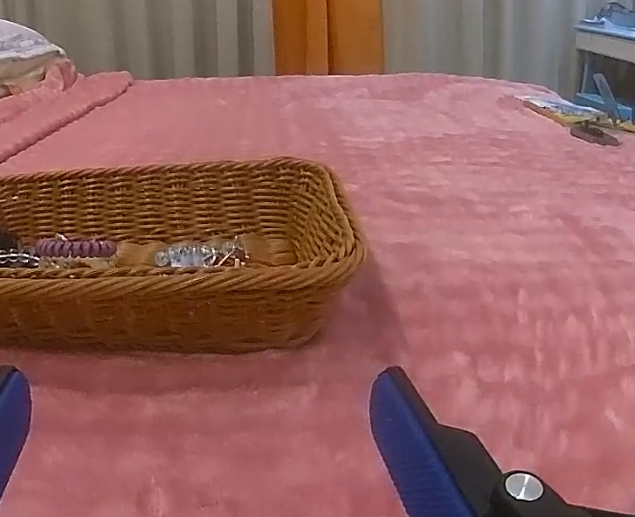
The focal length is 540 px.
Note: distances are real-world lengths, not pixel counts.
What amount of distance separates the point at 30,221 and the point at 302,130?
463 millimetres

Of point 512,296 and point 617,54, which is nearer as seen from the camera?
point 512,296

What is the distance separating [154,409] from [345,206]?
16.0 centimetres

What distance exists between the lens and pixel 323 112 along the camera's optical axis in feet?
2.987

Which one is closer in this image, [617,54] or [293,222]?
[293,222]

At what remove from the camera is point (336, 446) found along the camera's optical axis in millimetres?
226

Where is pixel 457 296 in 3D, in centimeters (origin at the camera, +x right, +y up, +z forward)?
(9.1, -2.5, 34.2)

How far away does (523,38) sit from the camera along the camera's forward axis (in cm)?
193.7

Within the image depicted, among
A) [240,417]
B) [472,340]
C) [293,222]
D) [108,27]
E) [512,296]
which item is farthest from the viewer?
[108,27]

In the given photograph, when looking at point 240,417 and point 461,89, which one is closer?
point 240,417

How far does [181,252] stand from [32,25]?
2043mm

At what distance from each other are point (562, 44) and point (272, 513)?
225.3 cm

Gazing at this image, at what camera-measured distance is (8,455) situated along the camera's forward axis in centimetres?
9.2

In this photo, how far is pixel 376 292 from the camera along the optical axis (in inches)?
13.78

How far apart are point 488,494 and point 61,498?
17.6 centimetres

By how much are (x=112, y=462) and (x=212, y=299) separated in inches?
3.59

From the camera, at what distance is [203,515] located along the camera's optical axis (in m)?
0.188

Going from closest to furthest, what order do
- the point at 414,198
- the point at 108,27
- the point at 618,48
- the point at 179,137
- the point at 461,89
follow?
the point at 414,198, the point at 179,137, the point at 461,89, the point at 618,48, the point at 108,27

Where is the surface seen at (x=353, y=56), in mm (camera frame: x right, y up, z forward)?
(157, 755, 1945)

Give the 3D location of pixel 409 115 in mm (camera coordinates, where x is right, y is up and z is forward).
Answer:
(164, 242, 900)

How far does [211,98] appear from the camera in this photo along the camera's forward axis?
1.067 m

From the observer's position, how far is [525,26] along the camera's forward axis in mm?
1915

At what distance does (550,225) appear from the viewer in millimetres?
457
